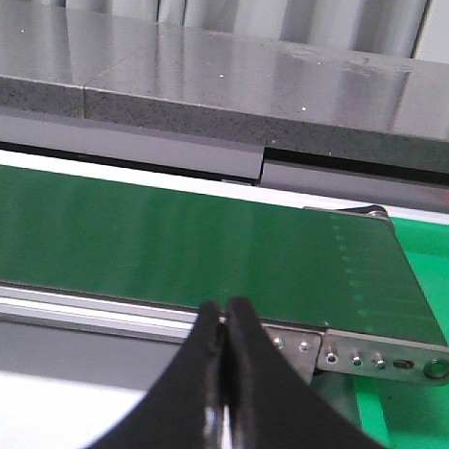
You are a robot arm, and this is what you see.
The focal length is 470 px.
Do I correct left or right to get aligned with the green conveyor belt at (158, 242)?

Left

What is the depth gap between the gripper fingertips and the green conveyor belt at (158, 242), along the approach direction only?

About 8.2 in

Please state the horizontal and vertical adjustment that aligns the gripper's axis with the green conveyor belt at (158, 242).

Left: 1.9 in; down: 2.8 in

